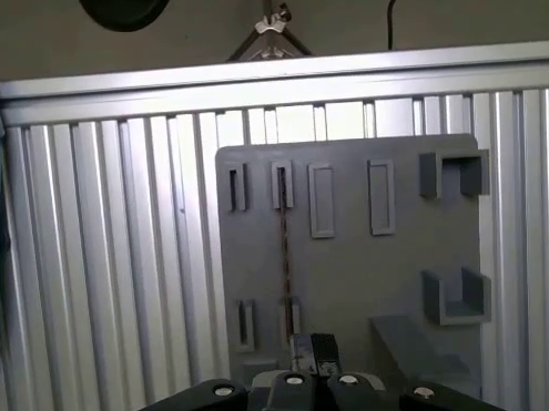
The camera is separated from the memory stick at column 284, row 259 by 13.7 inches.
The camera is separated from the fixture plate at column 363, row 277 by 13.8 inches.
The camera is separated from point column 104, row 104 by 13.9 inches.
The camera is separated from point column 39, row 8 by 44.5 inches.
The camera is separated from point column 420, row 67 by 13.7 inches.
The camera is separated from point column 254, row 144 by 13.8 inches.
